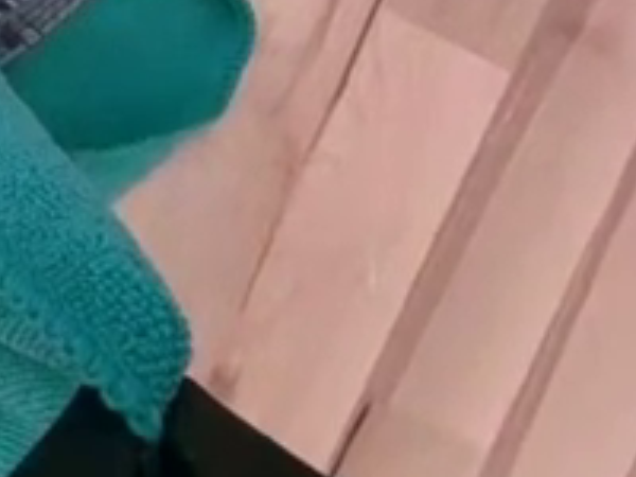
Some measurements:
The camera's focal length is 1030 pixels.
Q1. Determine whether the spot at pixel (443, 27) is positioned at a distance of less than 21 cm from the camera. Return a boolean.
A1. False

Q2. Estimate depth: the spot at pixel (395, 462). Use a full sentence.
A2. The camera's distance to the spot at pixel (395, 462) comes out to 32.5 cm.

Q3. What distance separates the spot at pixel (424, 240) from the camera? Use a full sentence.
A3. The camera is separated from the spot at pixel (424, 240) by 32.4 cm.

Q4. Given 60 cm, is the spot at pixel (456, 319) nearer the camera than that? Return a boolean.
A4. True

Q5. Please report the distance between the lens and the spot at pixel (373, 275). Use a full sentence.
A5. From the viewpoint of this photo, the spot at pixel (373, 275) is 31.9 cm away.

